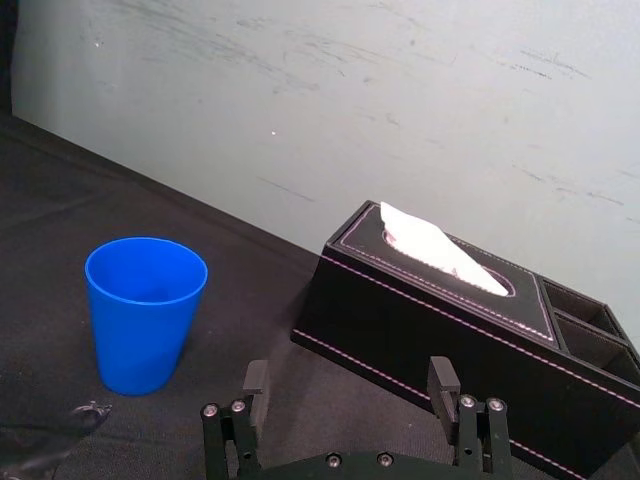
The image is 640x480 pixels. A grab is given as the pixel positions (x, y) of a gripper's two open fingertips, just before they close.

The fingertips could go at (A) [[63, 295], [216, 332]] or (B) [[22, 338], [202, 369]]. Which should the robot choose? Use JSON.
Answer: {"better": "A", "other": "slips"}

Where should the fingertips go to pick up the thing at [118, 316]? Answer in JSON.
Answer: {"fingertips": [[62, 303], [217, 311]]}

